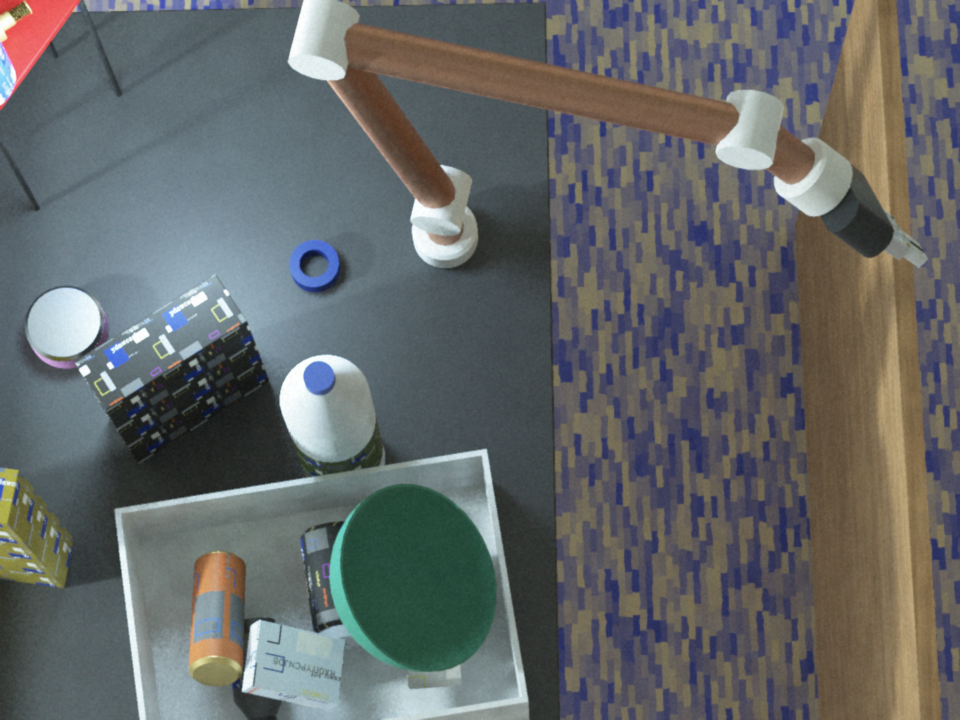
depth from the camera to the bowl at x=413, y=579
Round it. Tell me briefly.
About 2.6 meters.
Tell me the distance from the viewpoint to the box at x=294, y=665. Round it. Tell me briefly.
Estimated at 2.6 meters.
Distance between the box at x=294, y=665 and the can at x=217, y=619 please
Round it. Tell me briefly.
It comes to 0.1 meters.
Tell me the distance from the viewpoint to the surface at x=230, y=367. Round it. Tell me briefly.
2.6 meters, roughly.
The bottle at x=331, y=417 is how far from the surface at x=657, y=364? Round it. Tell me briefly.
My estimate is 1.2 meters.
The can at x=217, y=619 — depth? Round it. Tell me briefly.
The can at x=217, y=619 sits about 2.6 meters away.
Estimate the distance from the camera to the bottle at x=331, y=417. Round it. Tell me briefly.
2.5 meters or so.
